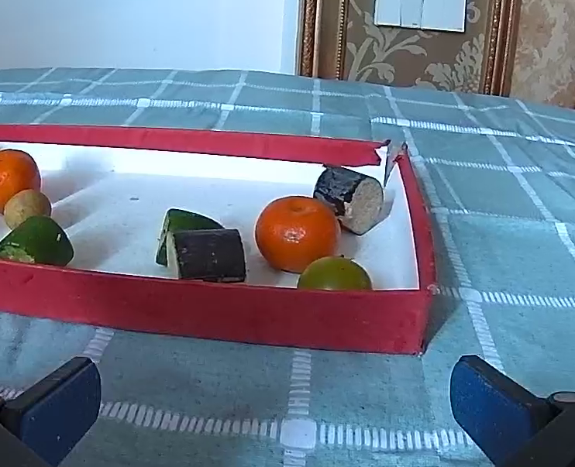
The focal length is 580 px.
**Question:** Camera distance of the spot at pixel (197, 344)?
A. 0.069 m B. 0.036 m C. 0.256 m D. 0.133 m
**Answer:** C

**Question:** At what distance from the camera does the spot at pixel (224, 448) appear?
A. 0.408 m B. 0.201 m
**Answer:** B

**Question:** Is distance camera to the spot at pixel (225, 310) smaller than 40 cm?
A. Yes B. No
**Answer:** A

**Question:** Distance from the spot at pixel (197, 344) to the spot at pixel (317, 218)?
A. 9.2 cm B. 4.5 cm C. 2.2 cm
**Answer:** A

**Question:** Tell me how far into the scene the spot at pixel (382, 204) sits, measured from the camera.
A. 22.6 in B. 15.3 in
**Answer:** B

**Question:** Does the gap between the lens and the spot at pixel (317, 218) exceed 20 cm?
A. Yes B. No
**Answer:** A

